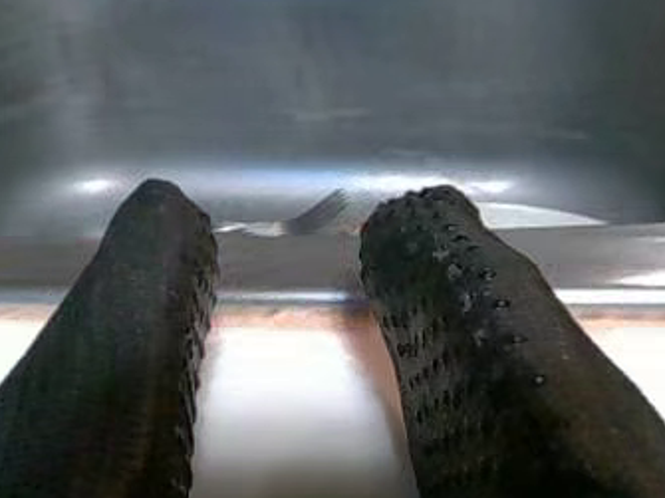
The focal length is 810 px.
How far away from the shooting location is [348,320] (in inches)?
4.56

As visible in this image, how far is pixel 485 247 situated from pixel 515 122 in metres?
0.431

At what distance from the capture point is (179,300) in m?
0.079

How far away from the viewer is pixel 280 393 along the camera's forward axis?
10.7 cm

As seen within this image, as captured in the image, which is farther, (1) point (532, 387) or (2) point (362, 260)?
(2) point (362, 260)

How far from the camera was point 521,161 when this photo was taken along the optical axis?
1.646 ft

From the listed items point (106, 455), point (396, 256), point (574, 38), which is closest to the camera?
point (106, 455)

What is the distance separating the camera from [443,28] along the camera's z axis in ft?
1.581

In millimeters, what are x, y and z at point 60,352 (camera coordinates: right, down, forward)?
(-24, 9, 69)

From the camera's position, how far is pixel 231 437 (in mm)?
103

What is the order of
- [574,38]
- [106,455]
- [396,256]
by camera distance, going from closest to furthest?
[106,455]
[396,256]
[574,38]

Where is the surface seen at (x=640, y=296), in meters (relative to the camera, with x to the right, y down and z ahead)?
(0.040, 0.006, 0.111)

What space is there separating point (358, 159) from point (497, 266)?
1.460 ft

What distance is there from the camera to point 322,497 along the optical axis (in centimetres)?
9.5

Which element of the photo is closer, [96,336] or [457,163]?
[96,336]

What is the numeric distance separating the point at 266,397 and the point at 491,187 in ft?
1.369

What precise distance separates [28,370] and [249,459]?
0.038 m

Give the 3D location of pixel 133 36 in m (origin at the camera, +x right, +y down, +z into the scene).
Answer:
(-0.128, -0.137, 0.491)

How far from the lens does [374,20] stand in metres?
0.483

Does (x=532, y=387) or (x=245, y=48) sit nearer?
(x=532, y=387)

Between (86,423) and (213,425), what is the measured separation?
4.2cm

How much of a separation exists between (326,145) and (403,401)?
17.04 inches

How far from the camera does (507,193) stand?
50.1cm
